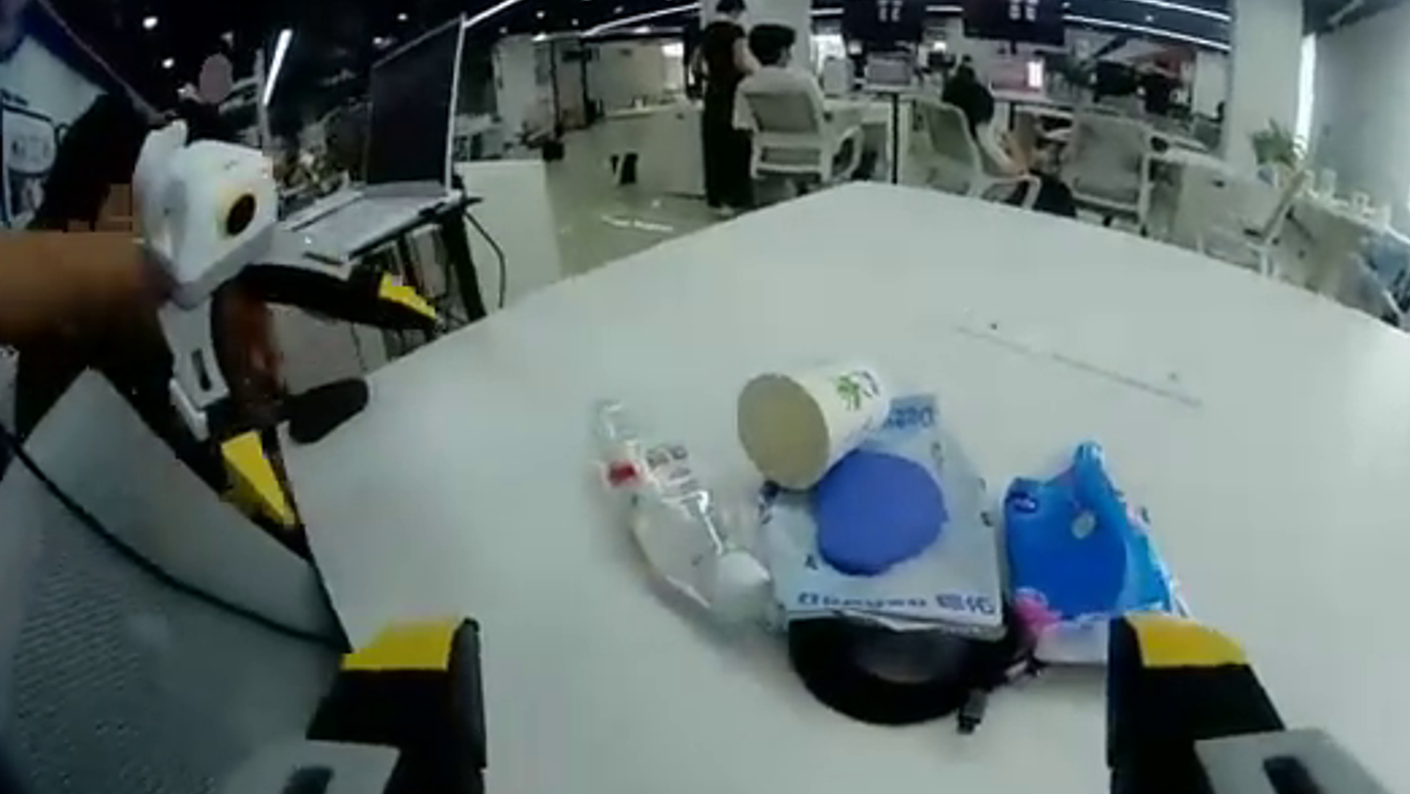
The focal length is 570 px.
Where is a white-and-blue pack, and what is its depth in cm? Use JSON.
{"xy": [890, 536], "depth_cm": 29.2}
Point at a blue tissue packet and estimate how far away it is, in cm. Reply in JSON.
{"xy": [1084, 549], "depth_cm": 27.1}
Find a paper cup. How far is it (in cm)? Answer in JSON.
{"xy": [817, 422], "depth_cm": 31.3}
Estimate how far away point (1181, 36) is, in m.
3.758
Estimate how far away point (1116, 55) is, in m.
4.199
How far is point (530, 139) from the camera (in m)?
5.133
